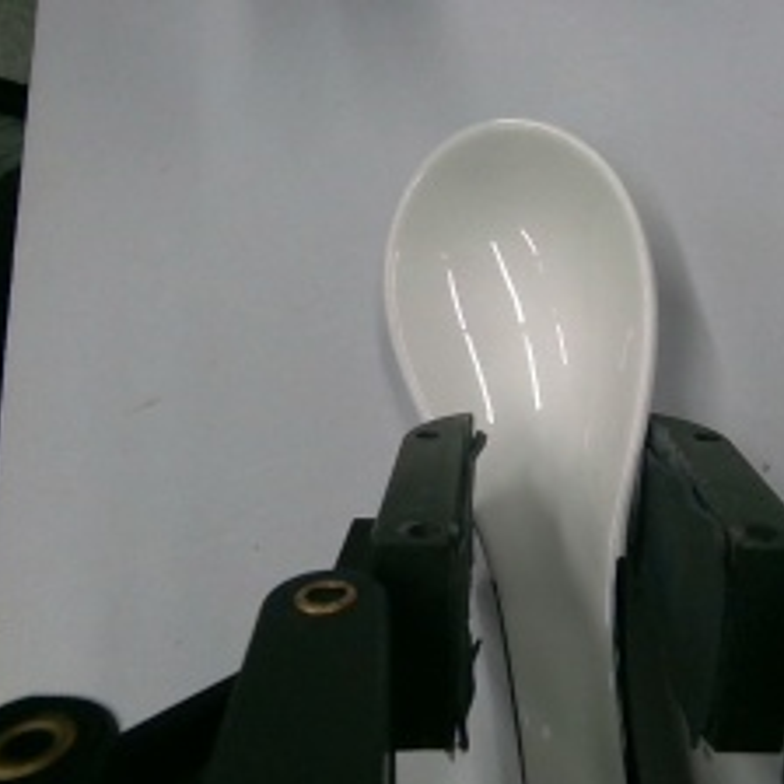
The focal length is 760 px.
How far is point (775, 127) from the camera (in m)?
0.132
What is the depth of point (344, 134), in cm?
15.3
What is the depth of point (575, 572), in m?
0.089
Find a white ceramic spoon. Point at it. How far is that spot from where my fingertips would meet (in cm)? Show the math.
Where the fingertips would meet: pixel (542, 464), depth ≈ 11.2 cm
White ceramic spoon: pixel (523, 306), depth ≈ 10.6 cm
Forward = object depth - fingertip depth = 10.6 - 11.2 = -0.6 cm
Right of the fingertips ≈ -0.3 cm
Down from the fingertips ≈ -2.2 cm
Total distance = √(forward² + right² + down²) = √((-0.6)² + (-0.3)² + (-2.2)²) = 2.3 cm
